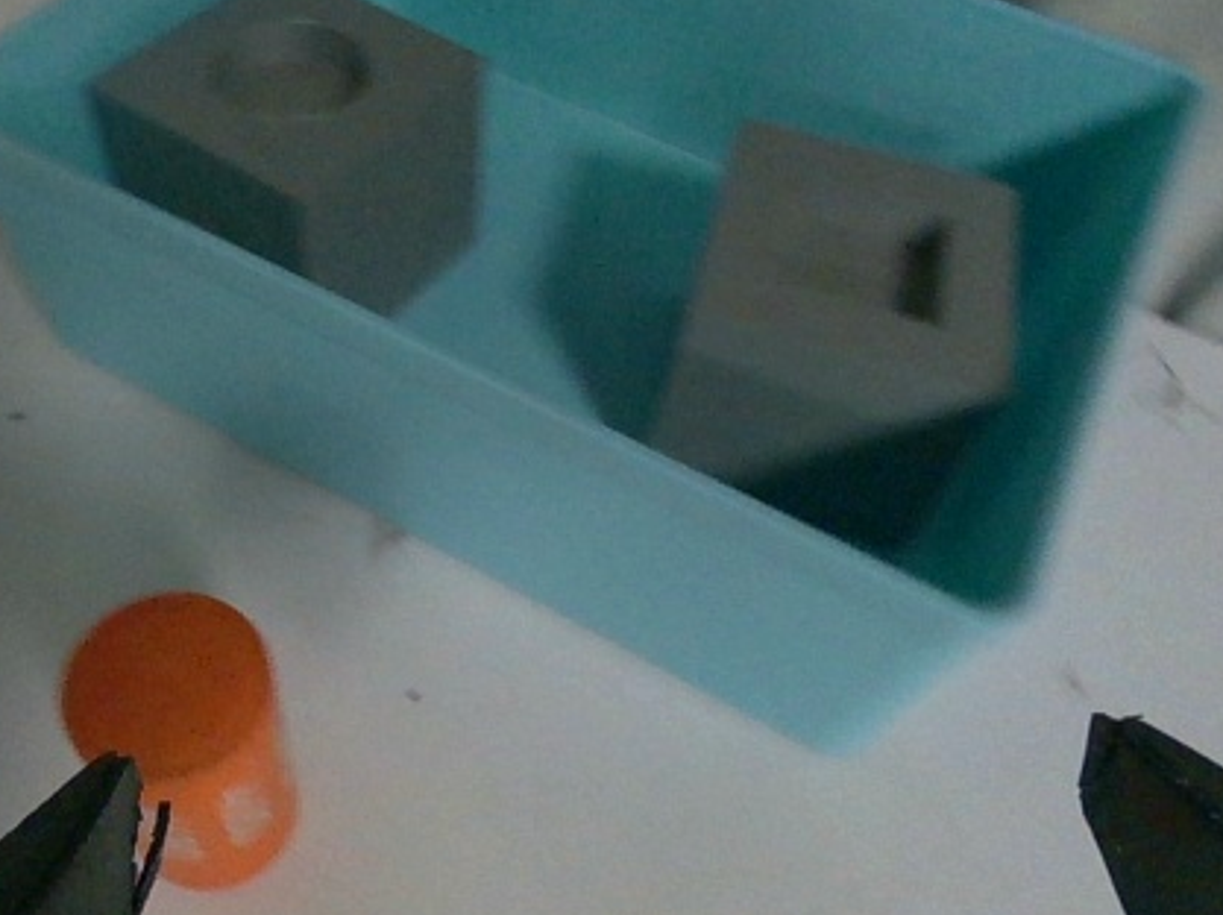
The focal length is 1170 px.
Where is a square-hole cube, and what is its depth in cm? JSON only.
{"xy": [300, 121], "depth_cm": 35.2}
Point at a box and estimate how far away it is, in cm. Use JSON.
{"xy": [643, 16], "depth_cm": 44.4}
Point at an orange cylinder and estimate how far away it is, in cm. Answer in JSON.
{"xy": [168, 684], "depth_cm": 25.1}
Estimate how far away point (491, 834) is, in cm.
32.3
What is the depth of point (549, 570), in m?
0.336
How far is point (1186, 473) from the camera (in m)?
0.406
